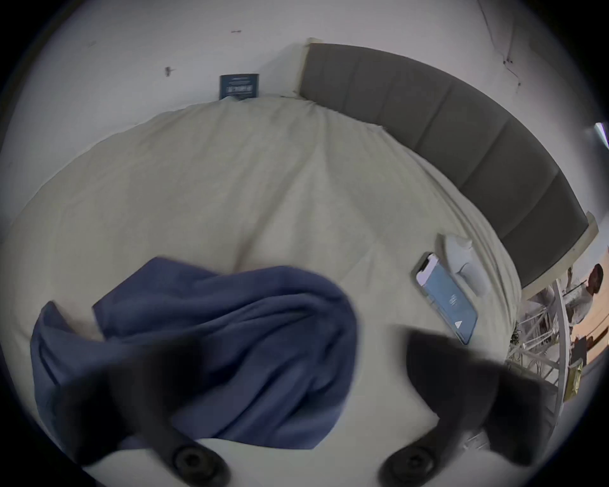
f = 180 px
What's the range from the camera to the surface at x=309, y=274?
Roughly 212 millimeters
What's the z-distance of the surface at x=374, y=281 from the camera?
Roughly 238 millimeters
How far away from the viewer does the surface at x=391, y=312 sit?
Roughly 215 millimeters
